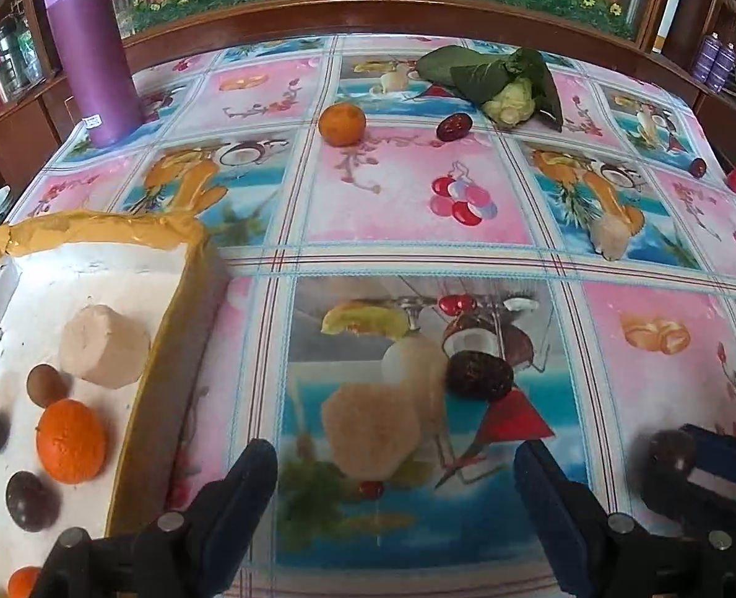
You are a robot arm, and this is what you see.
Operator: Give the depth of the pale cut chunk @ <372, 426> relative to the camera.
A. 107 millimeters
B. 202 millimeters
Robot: A
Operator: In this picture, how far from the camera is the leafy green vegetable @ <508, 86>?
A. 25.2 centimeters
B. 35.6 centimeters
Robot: A
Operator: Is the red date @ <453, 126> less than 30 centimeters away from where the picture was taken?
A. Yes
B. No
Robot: A
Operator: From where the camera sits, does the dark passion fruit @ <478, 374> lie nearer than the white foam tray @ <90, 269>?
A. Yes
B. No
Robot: A
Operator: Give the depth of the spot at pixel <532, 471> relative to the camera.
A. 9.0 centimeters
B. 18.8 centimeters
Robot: A
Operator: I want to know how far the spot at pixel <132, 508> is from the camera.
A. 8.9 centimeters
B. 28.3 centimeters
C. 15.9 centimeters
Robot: A
